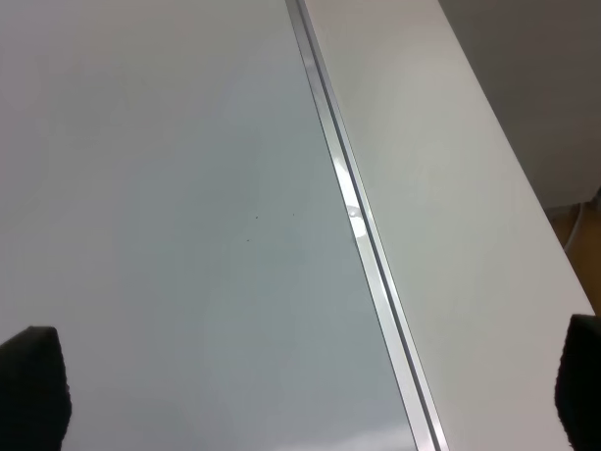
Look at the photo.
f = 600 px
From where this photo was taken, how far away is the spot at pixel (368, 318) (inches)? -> 15.2 inches
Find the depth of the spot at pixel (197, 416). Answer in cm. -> 34.3 centimetres
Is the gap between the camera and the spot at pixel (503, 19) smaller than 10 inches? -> no
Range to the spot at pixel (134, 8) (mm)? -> 581 millimetres
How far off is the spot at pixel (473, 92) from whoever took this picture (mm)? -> 523 millimetres
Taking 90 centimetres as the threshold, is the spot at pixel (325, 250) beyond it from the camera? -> no
